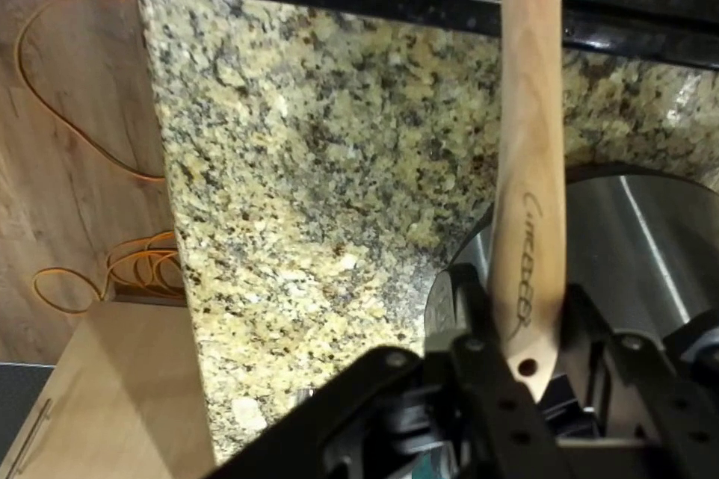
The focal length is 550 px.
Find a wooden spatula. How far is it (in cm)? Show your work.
Pixel: (528, 245)
Opposite edges: (495, 200), (564, 200)
Size in pixels = 564 - 495 = 69 px
Physical size ≈ 2.0 cm
Depth = focal length * physical size / size in pixels = 550 * 2.0 / 69 = 15.9 cm
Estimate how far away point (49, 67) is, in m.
1.171
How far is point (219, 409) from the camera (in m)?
0.582
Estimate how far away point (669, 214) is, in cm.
32.4
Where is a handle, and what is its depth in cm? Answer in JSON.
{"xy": [43, 412], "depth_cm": 126.0}
